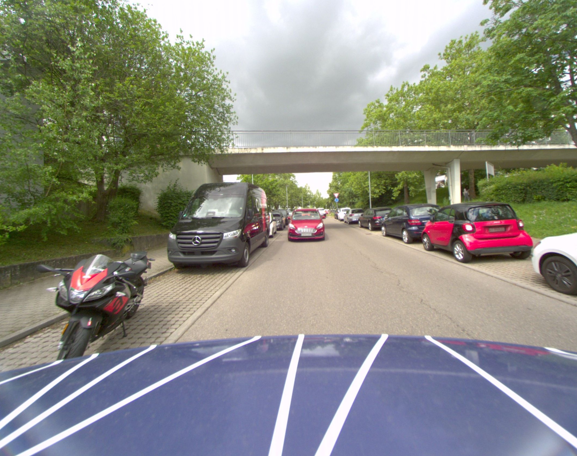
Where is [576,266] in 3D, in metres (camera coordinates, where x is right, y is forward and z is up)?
(4.32, 3.50, -0.58)

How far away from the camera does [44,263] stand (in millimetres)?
6751

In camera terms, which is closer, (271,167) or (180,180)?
(180,180)

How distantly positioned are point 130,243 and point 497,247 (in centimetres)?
1135

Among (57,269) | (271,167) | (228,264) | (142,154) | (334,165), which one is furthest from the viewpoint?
(271,167)

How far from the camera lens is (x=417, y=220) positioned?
9.36 m

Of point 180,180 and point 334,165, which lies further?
point 334,165

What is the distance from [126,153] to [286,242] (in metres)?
7.98

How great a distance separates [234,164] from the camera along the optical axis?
17418 millimetres

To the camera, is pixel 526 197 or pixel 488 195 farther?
pixel 488 195

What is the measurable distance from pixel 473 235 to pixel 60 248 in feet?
38.7

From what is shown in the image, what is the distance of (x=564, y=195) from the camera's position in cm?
935

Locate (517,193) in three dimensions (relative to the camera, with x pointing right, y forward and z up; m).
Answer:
(11.14, 11.27, 1.65)

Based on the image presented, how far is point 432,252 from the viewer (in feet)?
26.0

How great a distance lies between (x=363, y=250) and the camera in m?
9.74

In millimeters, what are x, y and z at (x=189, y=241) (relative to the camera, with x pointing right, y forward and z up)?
(-2358, 6134, -311)

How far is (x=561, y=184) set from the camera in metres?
9.33

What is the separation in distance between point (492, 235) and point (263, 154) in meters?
13.8

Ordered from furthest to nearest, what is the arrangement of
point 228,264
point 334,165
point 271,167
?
1. point 271,167
2. point 334,165
3. point 228,264

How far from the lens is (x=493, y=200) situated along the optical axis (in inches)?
507

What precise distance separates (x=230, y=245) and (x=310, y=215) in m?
8.64

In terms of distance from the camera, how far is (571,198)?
9.07 m

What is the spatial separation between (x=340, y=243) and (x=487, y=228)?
6508mm
